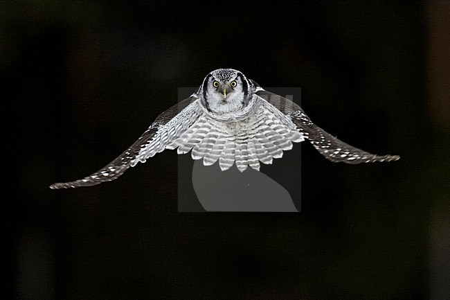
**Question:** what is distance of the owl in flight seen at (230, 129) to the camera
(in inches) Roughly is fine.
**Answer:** 45 in

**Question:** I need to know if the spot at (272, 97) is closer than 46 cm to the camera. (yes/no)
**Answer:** No

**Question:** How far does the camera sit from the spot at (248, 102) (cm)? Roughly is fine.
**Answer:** 111 cm

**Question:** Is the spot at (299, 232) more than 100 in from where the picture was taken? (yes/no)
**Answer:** No

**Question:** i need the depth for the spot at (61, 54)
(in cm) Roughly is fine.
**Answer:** 115 cm

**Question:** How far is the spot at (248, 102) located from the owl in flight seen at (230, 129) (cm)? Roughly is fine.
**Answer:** 6 cm

